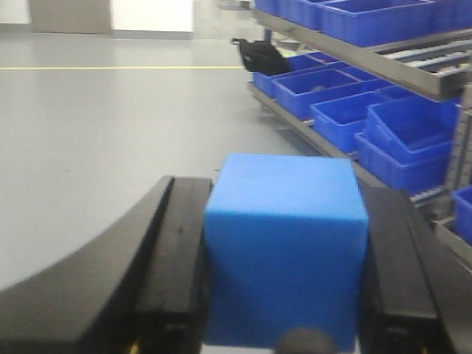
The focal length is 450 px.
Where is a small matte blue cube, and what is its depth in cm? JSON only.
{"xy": [287, 215], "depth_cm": 9.2}
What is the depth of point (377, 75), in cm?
189.0
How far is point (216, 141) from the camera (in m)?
2.726
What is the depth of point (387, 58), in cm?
185.3
